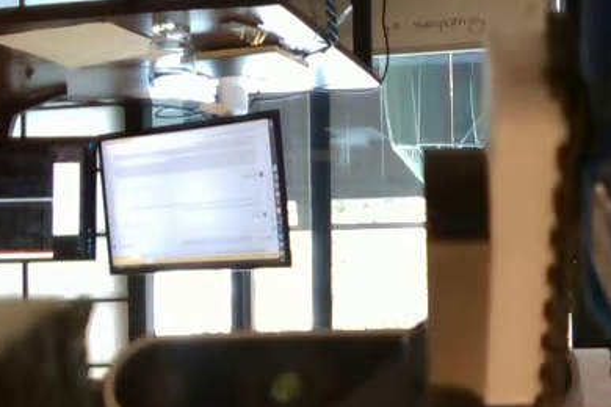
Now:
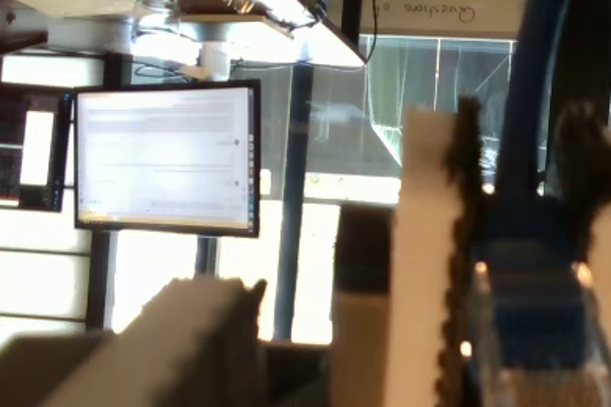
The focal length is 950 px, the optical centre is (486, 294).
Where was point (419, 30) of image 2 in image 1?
[430, 46]
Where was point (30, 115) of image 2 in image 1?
[57, 166]
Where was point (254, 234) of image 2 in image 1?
[287, 263]
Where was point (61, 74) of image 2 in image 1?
[84, 124]
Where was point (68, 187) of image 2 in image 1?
[100, 234]
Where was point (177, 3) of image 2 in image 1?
[191, 42]
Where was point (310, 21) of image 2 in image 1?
[323, 46]
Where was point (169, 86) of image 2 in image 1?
[191, 125]
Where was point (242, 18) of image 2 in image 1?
[255, 49]
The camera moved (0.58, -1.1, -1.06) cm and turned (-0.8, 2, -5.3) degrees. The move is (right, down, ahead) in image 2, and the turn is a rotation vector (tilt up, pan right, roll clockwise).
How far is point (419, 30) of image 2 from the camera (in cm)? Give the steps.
In image 1: (430, 46)
Lens distortion: small
Corrected for the turn = (430, 46) rotated by (0.8, -2, 5.3) degrees = (420, 26)
Parallax in y = 26 - 30 = -4 px, too small to triangulate
Depth by eye: about 227.6 cm
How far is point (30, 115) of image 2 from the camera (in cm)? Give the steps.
In image 1: (57, 166)
Lens distortion: small
Corrected for the turn = (57, 166) rotated by (0.8, -2, 5.3) degrees = (30, 109)
Parallax in y = 109 - 115 = -6 px, too small to triangulate
Depth by eye: about 212.3 cm
